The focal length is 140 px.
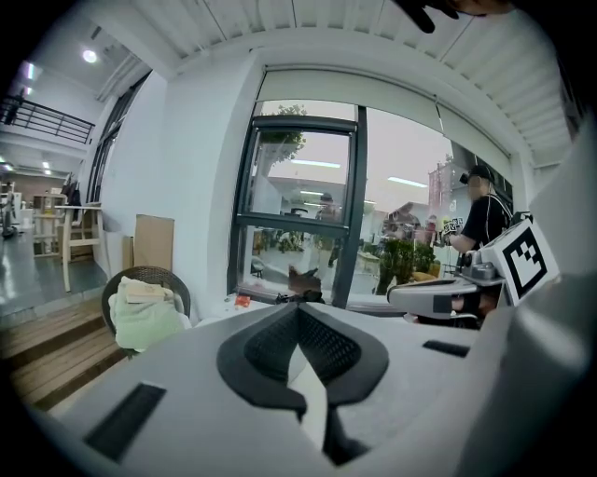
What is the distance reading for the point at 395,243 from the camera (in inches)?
40.52

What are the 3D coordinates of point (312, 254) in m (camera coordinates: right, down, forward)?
(0.131, 0.158, 1.146)

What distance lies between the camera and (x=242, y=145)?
3.238 feet

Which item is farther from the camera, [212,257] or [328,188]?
[328,188]

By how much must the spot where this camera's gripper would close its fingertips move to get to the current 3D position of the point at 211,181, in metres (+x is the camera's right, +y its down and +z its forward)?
(-0.539, -0.396, 0.665)

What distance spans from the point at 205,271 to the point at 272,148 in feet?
3.51

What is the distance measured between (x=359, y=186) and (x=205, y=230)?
108.7 cm

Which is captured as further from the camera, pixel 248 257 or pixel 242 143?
pixel 248 257

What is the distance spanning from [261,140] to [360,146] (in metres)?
0.81

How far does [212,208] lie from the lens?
800mm

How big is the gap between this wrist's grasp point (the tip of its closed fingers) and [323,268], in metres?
1.08

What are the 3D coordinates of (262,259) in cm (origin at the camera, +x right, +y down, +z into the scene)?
(-29.6, 21.1, 121.8)

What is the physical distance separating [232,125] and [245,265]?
1154mm

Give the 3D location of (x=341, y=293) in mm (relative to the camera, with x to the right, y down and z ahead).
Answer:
(348, 437, 999)

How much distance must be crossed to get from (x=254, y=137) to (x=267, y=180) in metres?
0.40

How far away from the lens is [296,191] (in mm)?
1067

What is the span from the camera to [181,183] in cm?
81.2

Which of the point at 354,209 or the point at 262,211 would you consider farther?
the point at 262,211

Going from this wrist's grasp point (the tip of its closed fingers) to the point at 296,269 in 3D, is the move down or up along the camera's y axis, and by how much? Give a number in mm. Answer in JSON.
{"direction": "down", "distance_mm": 239}

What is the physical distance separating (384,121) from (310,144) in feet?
2.36

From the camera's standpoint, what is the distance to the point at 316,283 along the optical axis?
116.7 cm

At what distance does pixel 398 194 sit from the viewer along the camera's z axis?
98.1 cm

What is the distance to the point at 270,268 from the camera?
121.9 cm

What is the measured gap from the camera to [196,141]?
0.78 metres

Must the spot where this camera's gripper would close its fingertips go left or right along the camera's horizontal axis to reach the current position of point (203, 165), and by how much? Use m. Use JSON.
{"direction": "left", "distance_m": 0.616}
